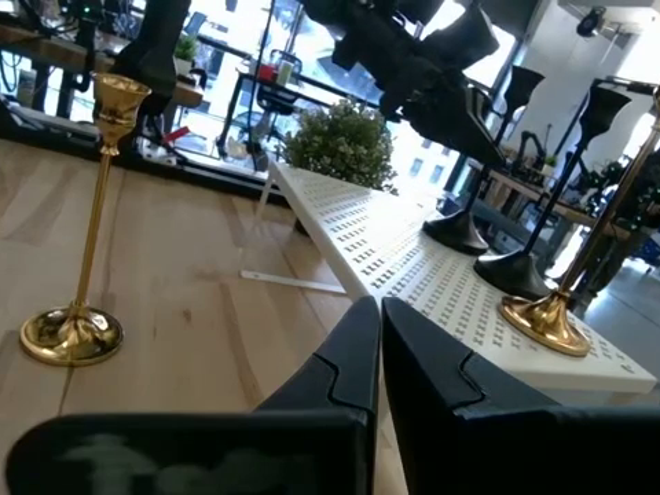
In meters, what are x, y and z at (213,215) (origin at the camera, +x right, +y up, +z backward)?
(-0.162, 0.045, -0.634)

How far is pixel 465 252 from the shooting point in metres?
0.420

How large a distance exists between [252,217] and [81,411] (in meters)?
0.431

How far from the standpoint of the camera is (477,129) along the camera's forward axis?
40.4cm

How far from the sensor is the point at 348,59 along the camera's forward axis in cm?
44.5

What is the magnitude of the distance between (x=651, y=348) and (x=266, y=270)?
352.6 centimetres

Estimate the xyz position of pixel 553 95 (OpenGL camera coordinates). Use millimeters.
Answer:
(1839, 1251, -3621)

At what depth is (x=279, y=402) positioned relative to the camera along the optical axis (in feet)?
0.200

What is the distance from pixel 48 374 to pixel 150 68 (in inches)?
18.21

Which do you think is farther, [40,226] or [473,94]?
[40,226]

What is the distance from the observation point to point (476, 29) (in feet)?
1.274

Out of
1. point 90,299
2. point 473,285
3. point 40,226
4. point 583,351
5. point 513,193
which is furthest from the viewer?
point 513,193

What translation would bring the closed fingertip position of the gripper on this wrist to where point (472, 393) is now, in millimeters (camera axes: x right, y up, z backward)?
(6, -2, 47)

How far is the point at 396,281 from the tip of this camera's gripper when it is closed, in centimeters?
18.6

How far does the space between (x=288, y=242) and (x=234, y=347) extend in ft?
0.888

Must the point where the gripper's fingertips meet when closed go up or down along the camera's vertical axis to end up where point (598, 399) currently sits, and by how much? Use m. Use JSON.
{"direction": "down", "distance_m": 0.082}

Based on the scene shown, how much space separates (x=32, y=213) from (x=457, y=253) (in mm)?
423

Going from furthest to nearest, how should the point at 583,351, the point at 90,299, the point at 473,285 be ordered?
the point at 90,299 > the point at 473,285 > the point at 583,351

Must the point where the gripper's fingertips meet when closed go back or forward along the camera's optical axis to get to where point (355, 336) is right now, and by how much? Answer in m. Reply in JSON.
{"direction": "back", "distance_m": 0.026}

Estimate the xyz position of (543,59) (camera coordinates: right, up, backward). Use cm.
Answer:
(172.2, 151.1, -354.2)

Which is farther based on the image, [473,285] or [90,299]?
[90,299]

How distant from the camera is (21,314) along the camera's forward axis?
334 millimetres

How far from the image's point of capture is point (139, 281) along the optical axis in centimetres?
42.7

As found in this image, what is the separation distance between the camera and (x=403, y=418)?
0.084 m

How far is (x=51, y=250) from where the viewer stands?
418mm

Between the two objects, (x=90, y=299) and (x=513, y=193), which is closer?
(x=90, y=299)

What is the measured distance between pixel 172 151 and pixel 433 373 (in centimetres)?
73.3
